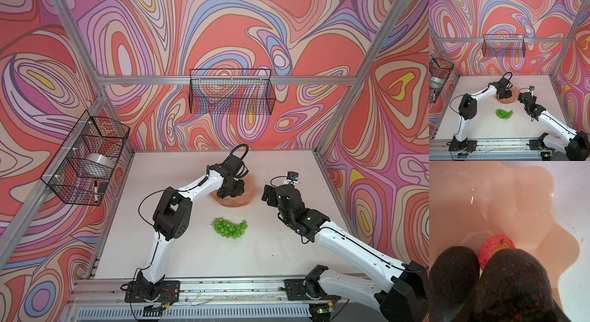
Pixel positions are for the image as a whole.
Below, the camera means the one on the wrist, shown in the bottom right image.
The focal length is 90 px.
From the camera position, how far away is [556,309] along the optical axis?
6.4 centimetres

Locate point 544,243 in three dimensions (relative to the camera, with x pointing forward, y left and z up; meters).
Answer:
(0.156, -0.060, -0.003)

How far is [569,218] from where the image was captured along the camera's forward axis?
20.1 centimetres

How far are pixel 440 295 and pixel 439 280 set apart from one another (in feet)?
0.045

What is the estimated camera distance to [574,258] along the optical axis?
13.6 centimetres

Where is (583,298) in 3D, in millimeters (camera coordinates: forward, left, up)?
(220, -179, -128)

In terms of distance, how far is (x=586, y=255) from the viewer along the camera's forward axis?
217mm

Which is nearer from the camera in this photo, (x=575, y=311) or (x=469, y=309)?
(x=469, y=309)

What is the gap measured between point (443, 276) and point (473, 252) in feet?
0.131

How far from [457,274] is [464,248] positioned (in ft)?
0.094

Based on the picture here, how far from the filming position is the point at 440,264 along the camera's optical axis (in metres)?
0.102

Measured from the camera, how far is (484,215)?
127 millimetres

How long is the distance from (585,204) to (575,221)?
1.76 inches

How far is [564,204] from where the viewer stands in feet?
0.641

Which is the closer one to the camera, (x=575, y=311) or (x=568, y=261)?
(x=568, y=261)

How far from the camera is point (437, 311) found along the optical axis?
9.0 cm

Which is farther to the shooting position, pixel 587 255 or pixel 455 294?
pixel 587 255

